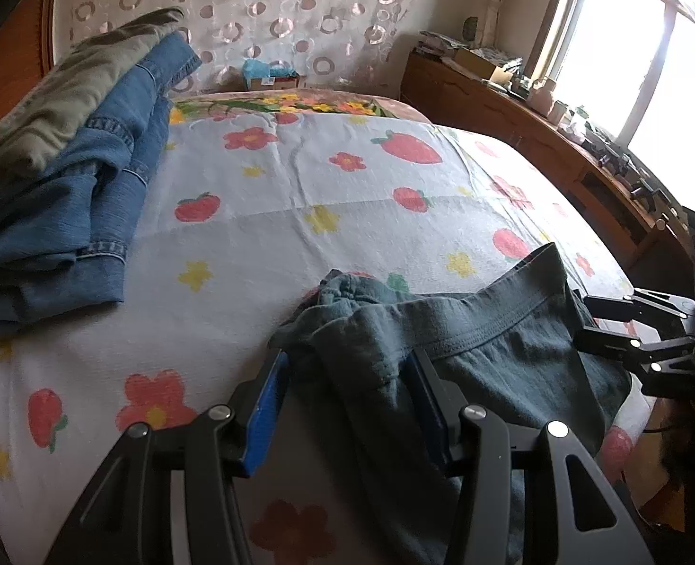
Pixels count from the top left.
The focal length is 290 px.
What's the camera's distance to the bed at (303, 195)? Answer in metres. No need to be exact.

0.21 metres.

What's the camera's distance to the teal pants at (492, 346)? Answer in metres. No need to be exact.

0.14 metres.

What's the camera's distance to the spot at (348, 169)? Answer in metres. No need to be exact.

0.25 metres.

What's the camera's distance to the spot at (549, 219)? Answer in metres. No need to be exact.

0.29 metres.

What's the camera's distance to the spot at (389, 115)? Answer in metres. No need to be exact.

1.11 metres.

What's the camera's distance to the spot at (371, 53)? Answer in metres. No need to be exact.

1.52 metres.

